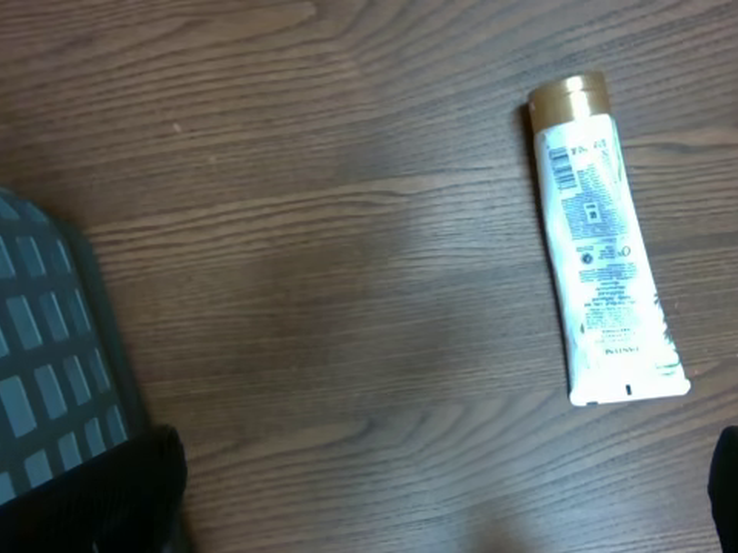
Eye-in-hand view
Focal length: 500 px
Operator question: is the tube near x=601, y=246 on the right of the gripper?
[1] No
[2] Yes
[2] Yes
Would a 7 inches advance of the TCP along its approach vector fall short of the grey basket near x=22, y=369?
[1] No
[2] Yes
[1] No
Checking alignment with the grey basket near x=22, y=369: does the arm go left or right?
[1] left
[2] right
[1] left
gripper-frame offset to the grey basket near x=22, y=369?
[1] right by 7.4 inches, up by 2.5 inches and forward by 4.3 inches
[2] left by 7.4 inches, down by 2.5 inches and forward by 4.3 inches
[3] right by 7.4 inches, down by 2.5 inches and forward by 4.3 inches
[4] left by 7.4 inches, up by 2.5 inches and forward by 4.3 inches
[2] left by 7.4 inches, down by 2.5 inches and forward by 4.3 inches
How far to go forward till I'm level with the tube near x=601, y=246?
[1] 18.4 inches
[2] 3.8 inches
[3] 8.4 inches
[3] 8.4 inches
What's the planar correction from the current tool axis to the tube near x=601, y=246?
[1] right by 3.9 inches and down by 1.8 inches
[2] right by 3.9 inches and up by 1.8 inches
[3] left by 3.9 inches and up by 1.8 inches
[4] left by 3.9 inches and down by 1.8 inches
[1] right by 3.9 inches and down by 1.8 inches
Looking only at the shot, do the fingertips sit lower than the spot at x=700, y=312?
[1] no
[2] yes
[2] yes
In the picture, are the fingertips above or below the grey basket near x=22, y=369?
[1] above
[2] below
[2] below
